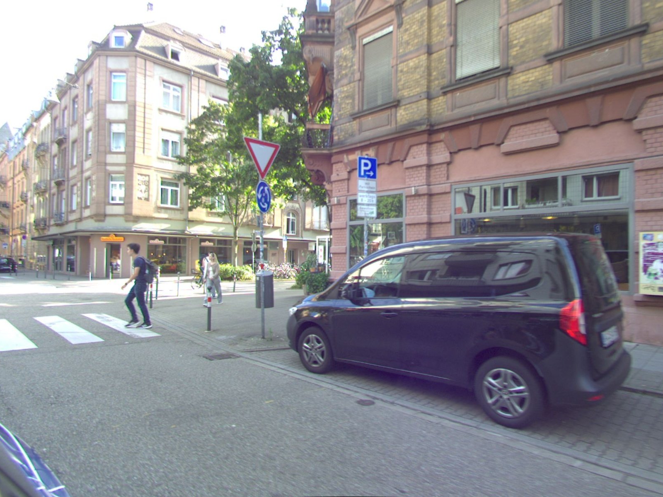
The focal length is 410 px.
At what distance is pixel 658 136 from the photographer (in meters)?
6.69

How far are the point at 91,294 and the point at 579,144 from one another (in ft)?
55.7

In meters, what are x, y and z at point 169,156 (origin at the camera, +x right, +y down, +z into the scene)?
(-12.05, -6.68, 31.47)

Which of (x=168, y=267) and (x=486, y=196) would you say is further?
(x=168, y=267)

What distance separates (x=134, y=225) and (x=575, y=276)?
30.6 meters

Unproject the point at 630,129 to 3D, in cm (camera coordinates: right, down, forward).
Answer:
(528, -204, 703)

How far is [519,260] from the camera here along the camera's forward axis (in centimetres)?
377

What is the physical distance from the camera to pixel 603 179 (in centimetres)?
1170

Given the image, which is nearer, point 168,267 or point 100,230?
point 100,230

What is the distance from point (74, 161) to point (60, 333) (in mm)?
32681

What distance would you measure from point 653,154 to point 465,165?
139 inches

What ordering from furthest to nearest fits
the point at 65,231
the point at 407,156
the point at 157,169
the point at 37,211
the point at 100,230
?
the point at 37,211 > the point at 65,231 > the point at 157,169 > the point at 100,230 > the point at 407,156

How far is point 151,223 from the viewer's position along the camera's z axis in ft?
99.5

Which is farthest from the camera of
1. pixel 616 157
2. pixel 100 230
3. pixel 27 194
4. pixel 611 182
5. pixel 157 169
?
pixel 27 194

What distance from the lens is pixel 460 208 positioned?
969cm

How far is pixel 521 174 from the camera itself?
836cm

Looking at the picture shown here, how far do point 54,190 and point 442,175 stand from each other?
41.0 metres

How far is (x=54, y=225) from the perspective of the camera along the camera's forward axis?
38171 mm

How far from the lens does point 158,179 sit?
30.7 metres

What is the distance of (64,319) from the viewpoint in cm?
972

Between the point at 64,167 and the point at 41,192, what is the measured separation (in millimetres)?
7461

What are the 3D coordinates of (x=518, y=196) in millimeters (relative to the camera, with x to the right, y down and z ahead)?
(6105, -1641, 13181)

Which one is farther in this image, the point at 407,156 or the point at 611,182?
the point at 611,182
